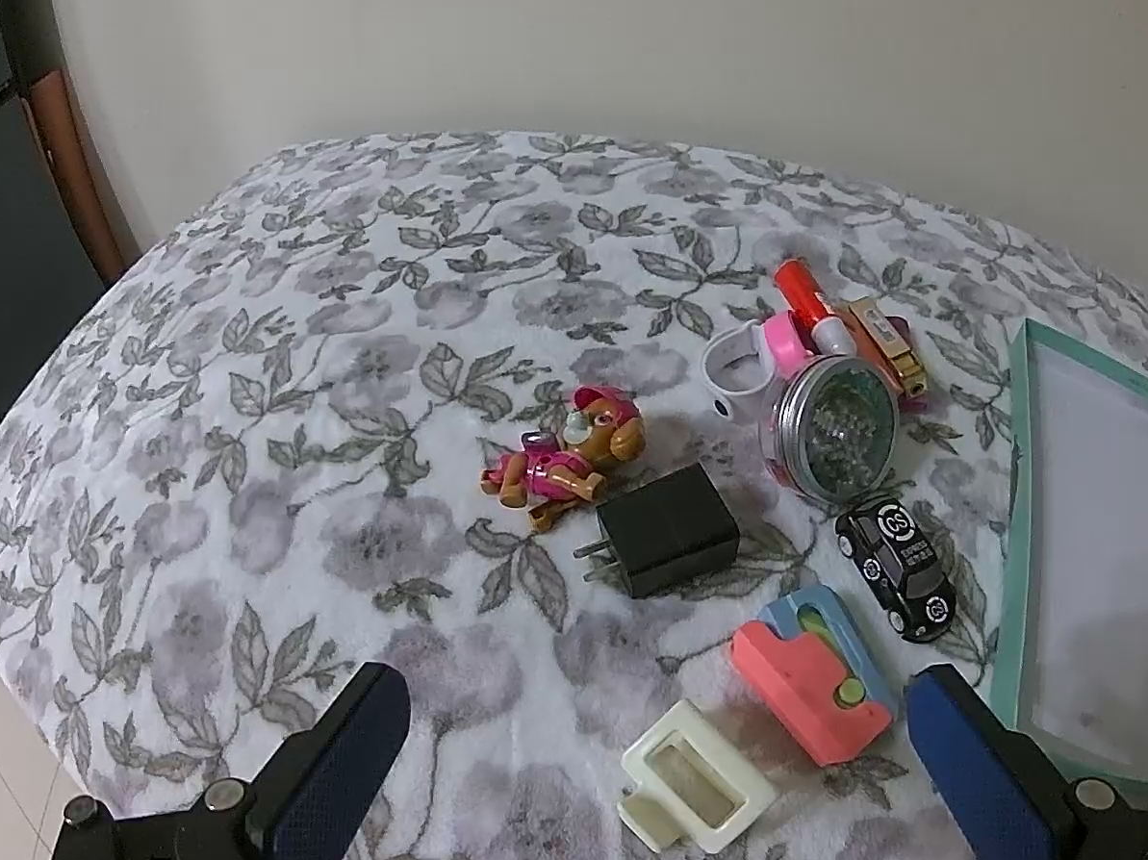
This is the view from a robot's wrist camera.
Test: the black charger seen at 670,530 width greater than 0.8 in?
yes

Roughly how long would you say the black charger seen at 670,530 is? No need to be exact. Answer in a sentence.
In real life, the black charger seen at 670,530 is about 6 cm long.

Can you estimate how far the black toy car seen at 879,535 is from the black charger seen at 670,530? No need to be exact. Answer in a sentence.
The distance of the black charger seen at 670,530 from the black toy car seen at 879,535 is about 9 cm.

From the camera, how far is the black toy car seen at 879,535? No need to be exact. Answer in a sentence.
The black toy car seen at 879,535 is at a depth of 24 cm.

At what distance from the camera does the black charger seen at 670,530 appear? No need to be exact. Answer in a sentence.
Along the camera's viewing axis, the black charger seen at 670,530 is 24 cm out.

